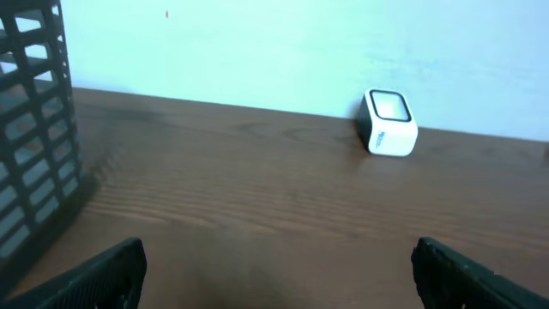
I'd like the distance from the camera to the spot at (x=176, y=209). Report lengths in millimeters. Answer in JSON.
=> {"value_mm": 351}
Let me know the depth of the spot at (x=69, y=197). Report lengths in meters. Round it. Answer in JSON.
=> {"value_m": 0.29}
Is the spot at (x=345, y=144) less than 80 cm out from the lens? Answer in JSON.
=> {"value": true}
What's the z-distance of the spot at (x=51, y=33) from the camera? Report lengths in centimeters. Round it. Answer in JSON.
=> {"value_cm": 22}
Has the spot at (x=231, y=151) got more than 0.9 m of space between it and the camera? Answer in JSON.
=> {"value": false}
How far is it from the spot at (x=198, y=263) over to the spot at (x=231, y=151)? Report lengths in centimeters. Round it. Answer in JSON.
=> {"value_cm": 22}
